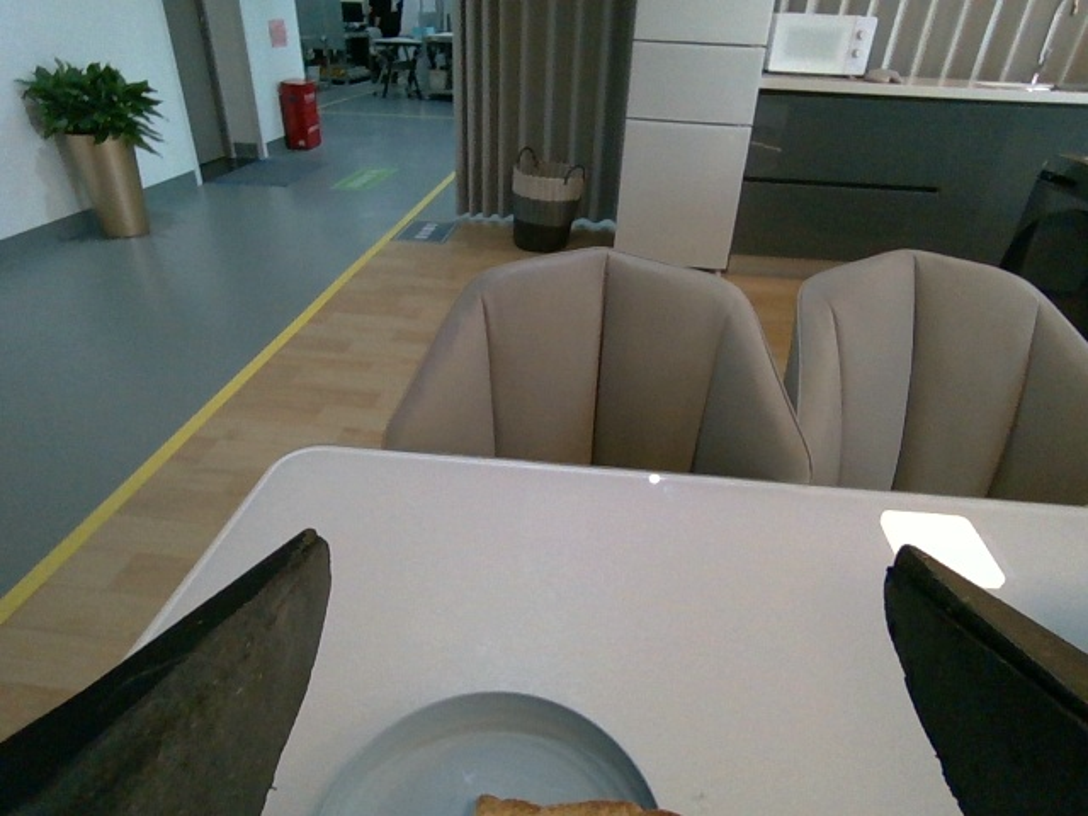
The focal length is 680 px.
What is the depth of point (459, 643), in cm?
52.6
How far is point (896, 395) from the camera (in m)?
0.824
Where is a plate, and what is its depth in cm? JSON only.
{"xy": [447, 748], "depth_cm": 44.0}
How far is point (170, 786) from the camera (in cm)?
6.5
